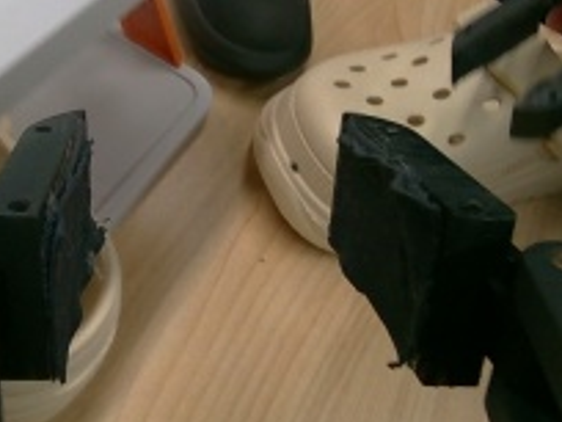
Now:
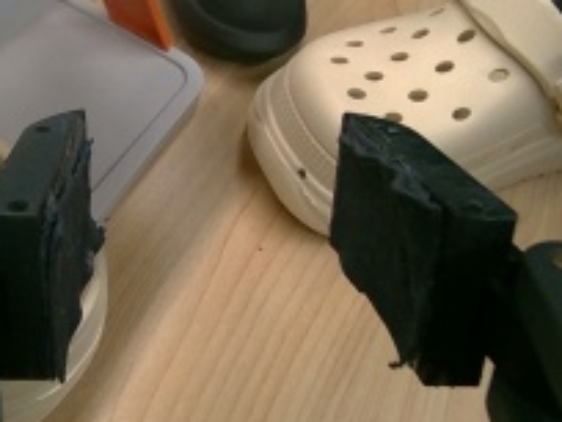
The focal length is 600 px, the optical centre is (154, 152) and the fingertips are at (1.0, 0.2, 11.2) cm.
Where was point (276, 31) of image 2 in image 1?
[283, 52]
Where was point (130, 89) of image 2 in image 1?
[143, 105]
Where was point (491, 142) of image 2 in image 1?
[485, 165]
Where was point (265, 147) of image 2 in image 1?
[269, 163]
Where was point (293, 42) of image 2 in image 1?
[299, 63]
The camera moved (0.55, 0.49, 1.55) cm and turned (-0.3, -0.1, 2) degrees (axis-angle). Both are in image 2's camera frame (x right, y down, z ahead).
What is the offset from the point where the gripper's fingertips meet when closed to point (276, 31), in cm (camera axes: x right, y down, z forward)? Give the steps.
Same point in image 1: (283, 52)
Lens distortion: small
With the camera's turn undone = (283, 52) rotated by (0.3, 0.1, -2) degrees = (281, 44)
Parallax in y = 44 − 31 = 13 px
Pixels from centre = 44 − 152 = -108 px
Depth = (focal length × move down − pixels from centre × move ahead) ÷ parallax = (600 × 0.49 − (-108) × 1.55) ÷ 13 = (294 − (-167.4)) ÷ 13 = 461.4 ÷ 13 = 35.5 cm
Right of the camera = (x − centre x) × depth ÷ focal length = (276 − 154) × 35.5 ÷ 600 = 7.2 cm
Down from the camera = (y − centre y) × depth ÷ focal length = (31 − 152) × 35.5 ÷ 600 = -7.2 cm
Offset = (right, down, depth) − fingertips = (7.2, -7.2, 35.5) − (1.0, 0.2, 11.2) = (6.2, -7.4, 24.3) cm
Is that point where the fingertips would close? no
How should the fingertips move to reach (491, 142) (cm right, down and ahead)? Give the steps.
Same point in image 1: (485, 165)
Lens distortion: small
With the camera's turn undone = (485, 165) rotated by (0.3, 0.1, -2) degrees = (487, 150)
Parallax in y = 150 − 142 = 8 px, too small to triangulate
Estimated depth ≈ 27.8 cm
Right of the camera = (x − centre x) × depth ÷ focal length = (491 − 154) × 27.8 ÷ 600 = 15.6 cm
Down from the camera = (y − centre y) × depth ÷ focal length = (142 − 152) × 27.8 ÷ 600 = -0.5 cm
Offset = (right, down, depth) − fingertips = (15.6, -0.5, 27.8) − (1.0, 0.2, 11.2) = (14.6, -0.7, 16.6) cm
Is that point where the fingertips would close? no
